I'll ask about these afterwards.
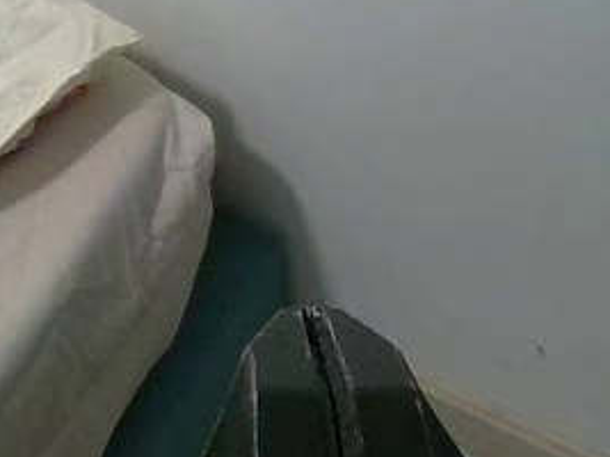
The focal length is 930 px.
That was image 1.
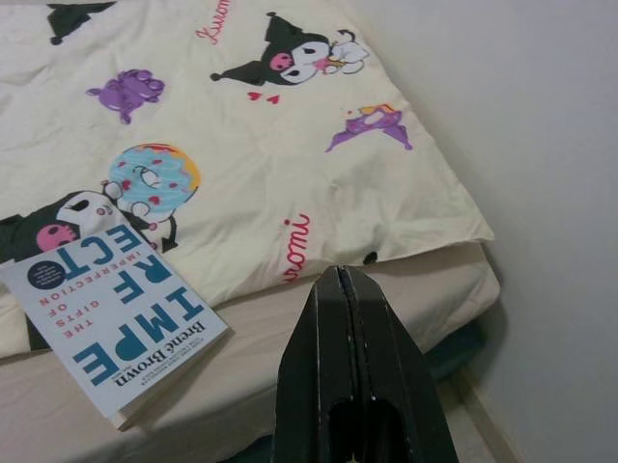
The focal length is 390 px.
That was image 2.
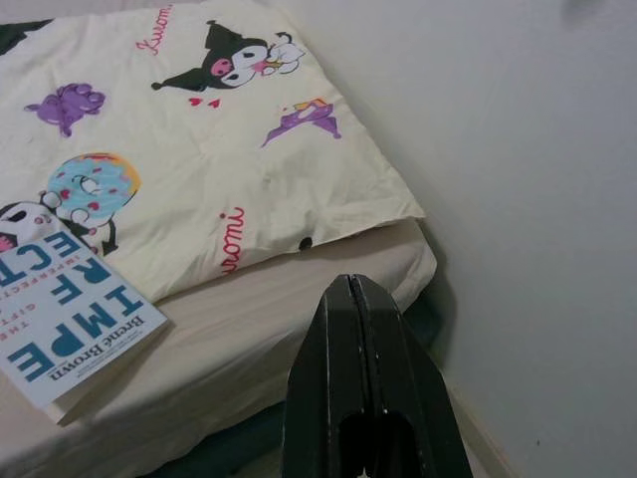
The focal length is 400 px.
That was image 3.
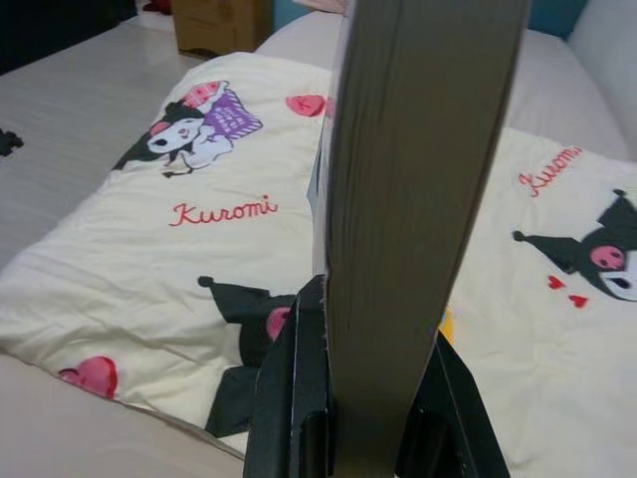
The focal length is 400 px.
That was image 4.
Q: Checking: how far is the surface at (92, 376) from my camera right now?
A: ~426 millimetres
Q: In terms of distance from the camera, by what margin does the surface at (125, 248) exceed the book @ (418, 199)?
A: ~447 millimetres
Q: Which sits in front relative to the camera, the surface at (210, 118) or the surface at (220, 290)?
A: The surface at (220, 290)
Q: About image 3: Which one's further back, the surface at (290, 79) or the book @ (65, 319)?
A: The surface at (290, 79)
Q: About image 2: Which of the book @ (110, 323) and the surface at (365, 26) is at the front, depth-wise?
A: The book @ (110, 323)
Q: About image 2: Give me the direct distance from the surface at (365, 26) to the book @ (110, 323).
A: ~651 millimetres
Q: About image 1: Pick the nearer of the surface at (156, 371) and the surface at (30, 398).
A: The surface at (30, 398)
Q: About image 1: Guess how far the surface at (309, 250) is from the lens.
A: ~779 millimetres
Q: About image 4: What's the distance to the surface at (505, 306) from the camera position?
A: ~514 millimetres
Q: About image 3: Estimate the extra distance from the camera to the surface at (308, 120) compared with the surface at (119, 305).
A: ~147 millimetres
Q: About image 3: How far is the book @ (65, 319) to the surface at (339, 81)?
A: ~558 millimetres
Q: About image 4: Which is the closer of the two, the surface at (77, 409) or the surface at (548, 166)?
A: The surface at (77, 409)
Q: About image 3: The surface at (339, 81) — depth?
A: ~731 millimetres
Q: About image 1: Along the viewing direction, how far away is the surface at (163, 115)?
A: ~636 millimetres
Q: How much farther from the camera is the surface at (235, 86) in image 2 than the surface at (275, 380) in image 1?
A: 589 millimetres
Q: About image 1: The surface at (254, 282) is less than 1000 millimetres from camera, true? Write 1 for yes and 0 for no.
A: 1
